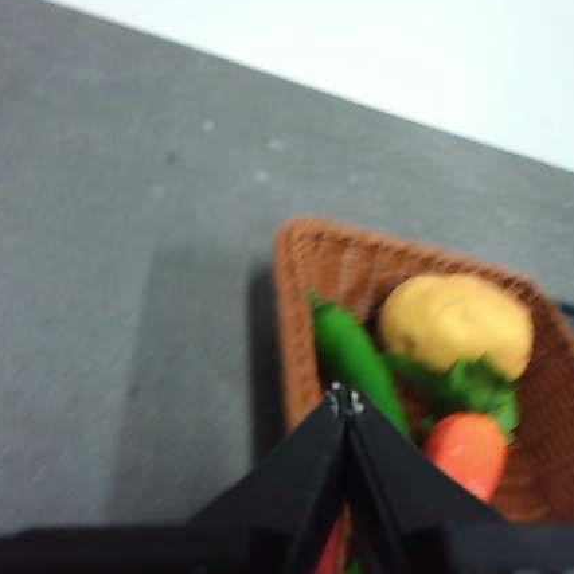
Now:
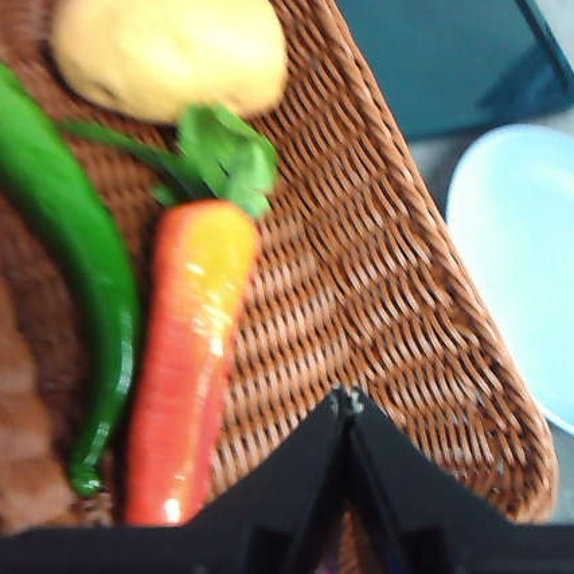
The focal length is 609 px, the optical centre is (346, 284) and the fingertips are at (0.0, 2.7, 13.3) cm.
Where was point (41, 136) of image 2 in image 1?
[366, 354]
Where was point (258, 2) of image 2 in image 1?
[517, 307]
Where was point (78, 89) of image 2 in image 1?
[388, 344]
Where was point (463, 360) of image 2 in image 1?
out of view
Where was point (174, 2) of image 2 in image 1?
[465, 293]
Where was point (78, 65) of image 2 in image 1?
[397, 324]
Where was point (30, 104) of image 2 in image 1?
[363, 338]
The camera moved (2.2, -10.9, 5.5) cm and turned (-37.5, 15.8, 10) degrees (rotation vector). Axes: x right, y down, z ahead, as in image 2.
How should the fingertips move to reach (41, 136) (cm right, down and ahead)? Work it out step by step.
Match in image 1: (366, 354)
Lens distortion: small
Without the rotation = (366, 354) rotated by (37.5, -15.8, -10) degrees = (152, -75)
Parallax in y = -75 - 136 = -211 px
Pixels from centre = -75 - 284 = -359 px
Depth = (focal length * move down - pixels from centre * move ahead) / parallax = (609 * (-10.9) - (-359) * 5.5) / (-211) = (-6638.1 - (-1974.5)) / (-211) = -4663.6 / (-211) = 22.1 cm
Right of the camera = (x - centre x) * depth / focal length = (41 - 346) * 22.1 / 609 = -11.1 cm
Down from the camera = (y - centre y) * depth / focal length = (136 - 284) * 22.1 / 609 = -5.4 cm
Offset = (right, down, depth) - fingertips = (-11.1, -5.4, 22.1) - (0.0, 2.7, 13.3) = (-11.1, -8.1, 8.8) cm
Is that point where the fingertips would close? no
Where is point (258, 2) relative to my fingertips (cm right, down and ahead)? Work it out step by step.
Match in image 1: (517, 307)
Lens distortion: small
Without the rotation = (517, 307) rotated by (37.5, -15.8, -10) degrees = (319, -163)
Parallax in y = -163 - 2 = -165 px
Pixels from centre = -163 - 284 = -447 px
Depth = (focal length * move down - pixels from centre * move ahead) / parallax = (609 * (-10.9) - (-447) * 5.5) / (-165) = (-6638.1 - (-2458.5)) / (-165) = -4179.6 / (-165) = 25.3 cm
Right of the camera = (x - centre x) * depth / focal length = (258 - 346) * 25.3 / 609 = -3.7 cm
Down from the camera = (y - centre y) * depth / focal length = (2 - 284) * 25.3 / 609 = -11.7 cm
Offset = (right, down, depth) - fingertips = (-3.7, -11.7, 25.3) - (0.0, 2.7, 13.3) = (-3.7, -14.4, 12.0) cm
Is that point where the fingertips would close? no
